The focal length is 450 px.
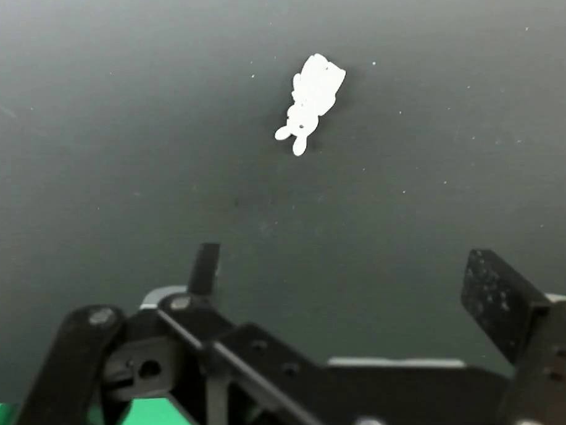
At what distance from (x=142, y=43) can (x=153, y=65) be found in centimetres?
2.2

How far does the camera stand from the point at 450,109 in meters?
0.48

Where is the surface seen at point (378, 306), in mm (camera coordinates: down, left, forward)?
(125, -127, 614)

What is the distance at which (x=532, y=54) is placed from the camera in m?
0.46

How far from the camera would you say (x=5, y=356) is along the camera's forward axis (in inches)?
25.36

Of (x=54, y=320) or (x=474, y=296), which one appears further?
(x=54, y=320)

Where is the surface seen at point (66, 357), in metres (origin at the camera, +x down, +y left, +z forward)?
(0.030, 0.045, 0.093)

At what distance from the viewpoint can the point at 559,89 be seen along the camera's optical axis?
47.7 cm

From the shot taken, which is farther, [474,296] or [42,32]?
[42,32]

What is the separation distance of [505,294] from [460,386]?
55 mm

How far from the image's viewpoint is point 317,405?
74 millimetres

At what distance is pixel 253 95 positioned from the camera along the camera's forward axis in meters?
0.47

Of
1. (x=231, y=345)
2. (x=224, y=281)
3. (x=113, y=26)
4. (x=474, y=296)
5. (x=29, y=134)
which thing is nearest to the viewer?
(x=231, y=345)

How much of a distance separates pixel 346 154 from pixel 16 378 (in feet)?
1.94

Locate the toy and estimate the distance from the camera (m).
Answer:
[317, 89], 0.439 m

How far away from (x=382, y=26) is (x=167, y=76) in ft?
0.71

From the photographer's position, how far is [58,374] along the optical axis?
0.09m

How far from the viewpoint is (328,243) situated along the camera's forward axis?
0.56 metres
